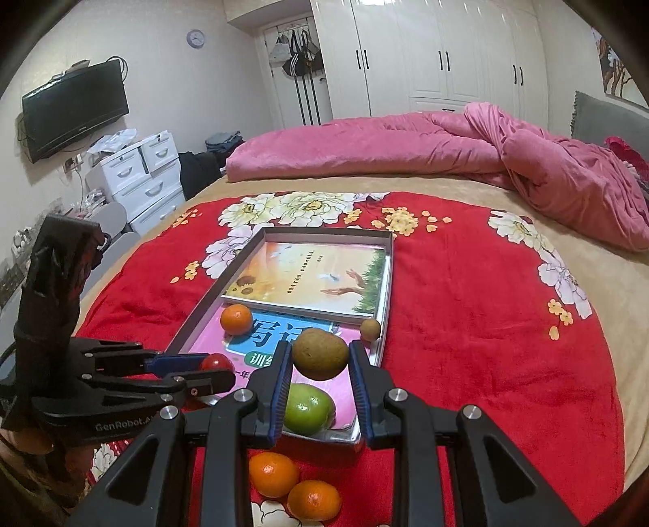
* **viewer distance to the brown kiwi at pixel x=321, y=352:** 10.9 centimeters
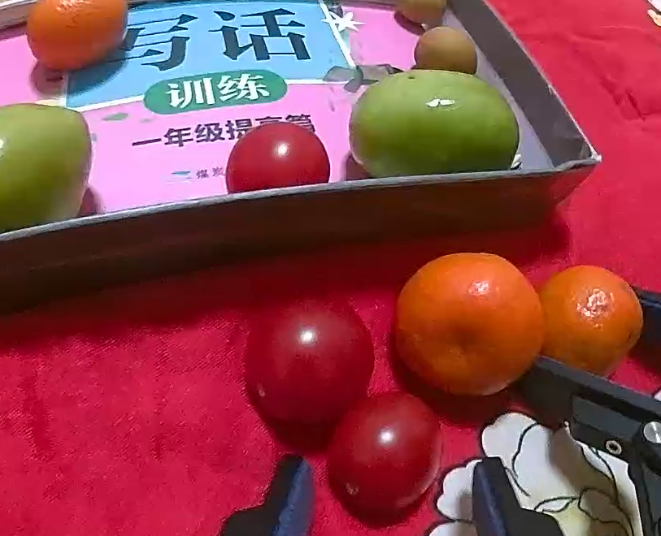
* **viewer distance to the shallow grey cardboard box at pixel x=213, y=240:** 12.6 centimeters
